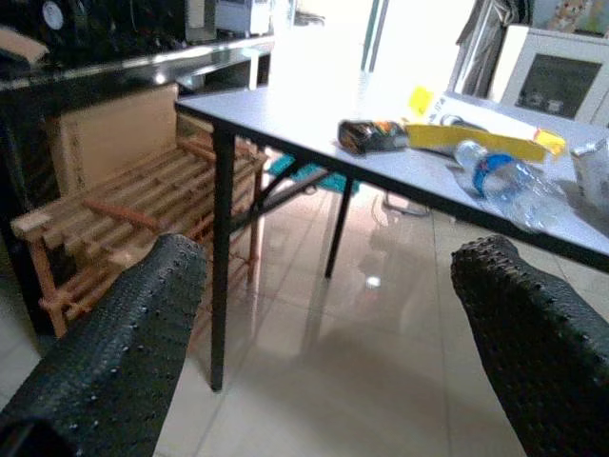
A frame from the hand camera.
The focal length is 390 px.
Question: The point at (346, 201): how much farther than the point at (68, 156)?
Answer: 410 millimetres farther.

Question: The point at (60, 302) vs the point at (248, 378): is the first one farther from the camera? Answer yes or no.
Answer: No

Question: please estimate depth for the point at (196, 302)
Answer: 93 millimetres.

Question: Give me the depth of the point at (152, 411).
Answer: Roughly 69 millimetres.

